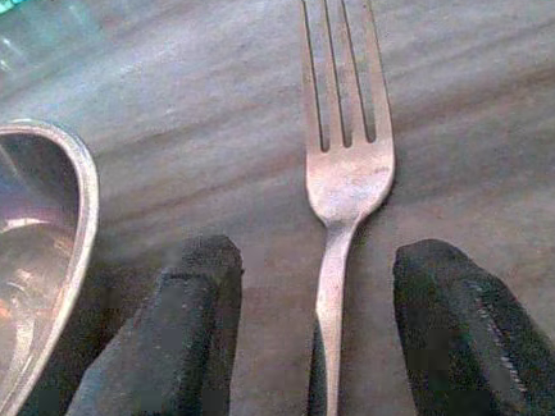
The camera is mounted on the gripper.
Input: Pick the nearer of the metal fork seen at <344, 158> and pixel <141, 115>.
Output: metal fork seen at <344, 158>
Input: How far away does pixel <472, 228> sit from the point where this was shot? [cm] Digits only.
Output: 10.3
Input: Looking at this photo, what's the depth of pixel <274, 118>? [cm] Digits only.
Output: 15.8
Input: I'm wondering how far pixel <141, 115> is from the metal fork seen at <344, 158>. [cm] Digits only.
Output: 9.8
